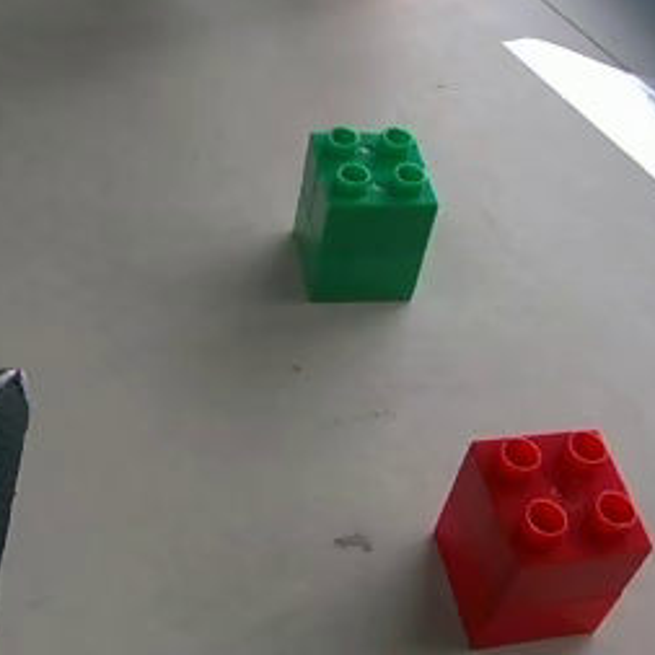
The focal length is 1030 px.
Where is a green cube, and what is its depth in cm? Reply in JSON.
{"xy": [368, 208], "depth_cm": 26.9}
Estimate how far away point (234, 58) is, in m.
0.37
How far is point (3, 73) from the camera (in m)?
0.34
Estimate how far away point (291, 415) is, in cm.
25.9
